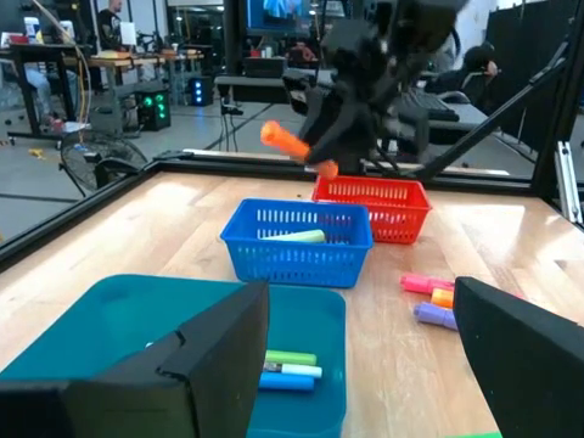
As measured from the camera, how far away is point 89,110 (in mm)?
3675

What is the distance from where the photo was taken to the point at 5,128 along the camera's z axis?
12.355 feet

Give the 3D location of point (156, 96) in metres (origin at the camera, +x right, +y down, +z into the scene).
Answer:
(-1.226, -1.113, 3.690)

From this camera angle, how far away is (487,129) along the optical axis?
677 mm

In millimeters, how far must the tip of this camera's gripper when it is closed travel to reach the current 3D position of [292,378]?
195

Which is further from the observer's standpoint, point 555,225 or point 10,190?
point 10,190

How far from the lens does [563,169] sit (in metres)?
0.622

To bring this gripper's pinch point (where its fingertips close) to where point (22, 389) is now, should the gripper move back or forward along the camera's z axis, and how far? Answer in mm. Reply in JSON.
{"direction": "back", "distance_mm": 71}

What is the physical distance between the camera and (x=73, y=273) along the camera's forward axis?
437mm

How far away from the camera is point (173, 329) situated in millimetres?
319

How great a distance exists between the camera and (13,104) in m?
3.882

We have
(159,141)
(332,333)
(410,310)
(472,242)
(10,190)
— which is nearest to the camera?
(332,333)

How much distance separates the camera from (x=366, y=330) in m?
0.353

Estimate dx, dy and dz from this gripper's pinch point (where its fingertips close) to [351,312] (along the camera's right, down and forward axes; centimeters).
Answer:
(3.9, 7.0, 27.0)

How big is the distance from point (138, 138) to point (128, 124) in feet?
0.793

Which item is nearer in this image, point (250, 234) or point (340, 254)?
point (340, 254)

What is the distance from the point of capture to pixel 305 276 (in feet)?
1.343

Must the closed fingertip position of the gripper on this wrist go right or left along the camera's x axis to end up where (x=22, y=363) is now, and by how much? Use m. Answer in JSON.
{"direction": "left", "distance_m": 0.166}

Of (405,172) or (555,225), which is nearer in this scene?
(555,225)

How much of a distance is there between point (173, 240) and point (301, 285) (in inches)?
7.48

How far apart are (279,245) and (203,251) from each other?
13.4cm

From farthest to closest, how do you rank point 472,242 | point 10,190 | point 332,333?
1. point 10,190
2. point 472,242
3. point 332,333

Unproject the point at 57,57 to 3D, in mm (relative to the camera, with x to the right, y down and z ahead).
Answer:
(-1987, -1373, 3502)

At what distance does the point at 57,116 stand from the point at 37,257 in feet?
12.689

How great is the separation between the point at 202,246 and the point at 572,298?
1.397 feet

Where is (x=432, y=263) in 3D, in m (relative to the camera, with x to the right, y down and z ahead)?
(0.171, 0.054, 0.466)

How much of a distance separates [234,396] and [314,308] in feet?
0.731
